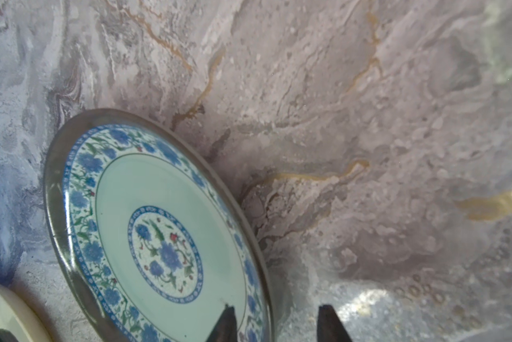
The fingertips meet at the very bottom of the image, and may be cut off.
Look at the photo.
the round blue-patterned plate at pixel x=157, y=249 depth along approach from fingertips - 5.3 cm
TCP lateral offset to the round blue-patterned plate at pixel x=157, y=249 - 6.6 cm left
